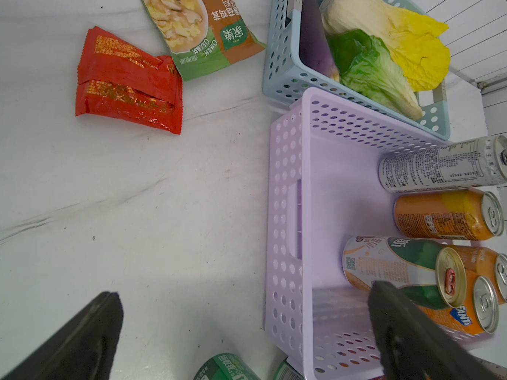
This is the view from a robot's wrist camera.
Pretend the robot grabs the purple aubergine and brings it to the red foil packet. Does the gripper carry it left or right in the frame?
left
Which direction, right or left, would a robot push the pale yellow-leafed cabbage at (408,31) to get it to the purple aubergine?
left
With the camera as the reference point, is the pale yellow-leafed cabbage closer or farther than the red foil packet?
farther
